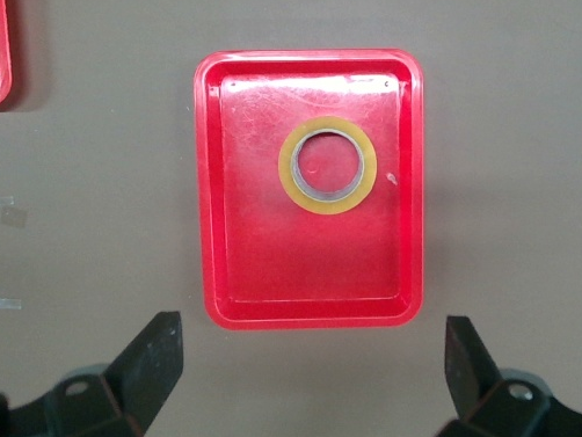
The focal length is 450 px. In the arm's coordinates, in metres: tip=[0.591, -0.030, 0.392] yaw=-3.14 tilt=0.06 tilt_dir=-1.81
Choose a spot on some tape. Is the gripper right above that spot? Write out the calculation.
Tape: pixel (319, 202)
Going straight down, the gripper lands at: (331, 194)
Offset right in the picture ≈ -0.013 m
Offset up in the picture ≈ -0.006 m
Picture right, in the arm's axes = (cos(yaw), sin(yaw)) = (cos(-3.14), sin(-3.14)) = (-1.000, -0.002)
Picture up, in the arm's axes = (-sin(yaw), cos(yaw)) = (0.002, -1.000)
Move = offset right · picture right + offset up · picture up = -0.013 · (-1.000, -0.002) + (-0.006) · (0.002, -1.000) = (0.013, 0.006) m
Goal = tip + move = (0.591, -0.030) + (0.013, 0.006) = (0.604, -0.024) m
Distance to move = √(0.013² + 0.006²) = 0.014 m
Lined up (within 0.02 m)? 0.014 < 0.02, so yes
